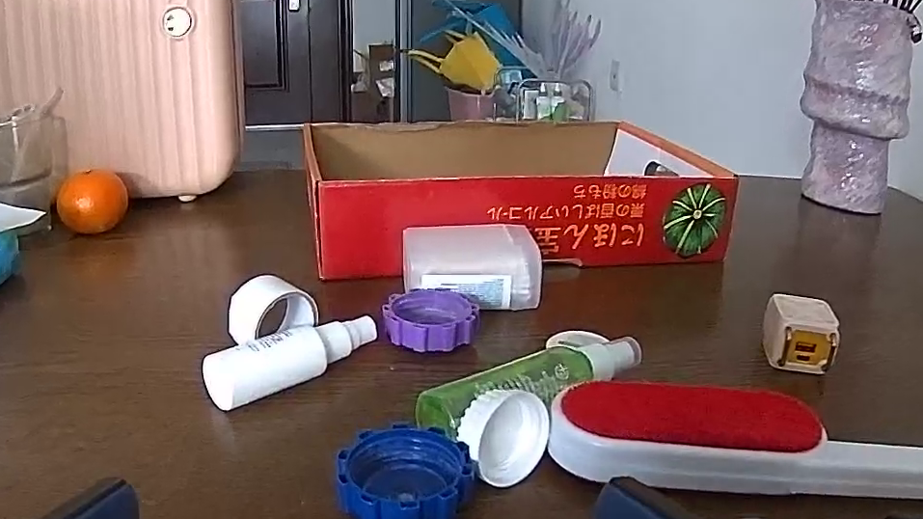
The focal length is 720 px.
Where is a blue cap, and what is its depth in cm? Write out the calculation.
Position in the image: (400, 479)
Edge pixels: (335, 481), (475, 481)
Size in the image = 475 - 335 = 140 px
Actual size ≈ 5.4 cm
Depth = focal length * actual size / size in the image = 720 * 5.4 / 140 = 27.8 cm
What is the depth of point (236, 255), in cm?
54.8
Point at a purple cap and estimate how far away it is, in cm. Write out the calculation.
Position in the image: (429, 320)
Edge pixels: (381, 321), (479, 321)
Size in the image = 479 - 381 = 98 px
Actual size ≈ 5.4 cm
Depth = focal length * actual size / size in the image = 720 * 5.4 / 98 = 39.7 cm
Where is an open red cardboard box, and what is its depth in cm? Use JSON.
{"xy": [364, 223], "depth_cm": 48.0}
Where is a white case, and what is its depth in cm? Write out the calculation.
Position in the image: (471, 267)
Edge pixels: (402, 267), (541, 267)
Size in the image = 541 - 402 = 139 px
Actual size ≈ 8.5 cm
Depth = focal length * actual size / size in the image = 720 * 8.5 / 139 = 44.0 cm
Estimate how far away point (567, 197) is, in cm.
48.7
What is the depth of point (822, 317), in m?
0.36
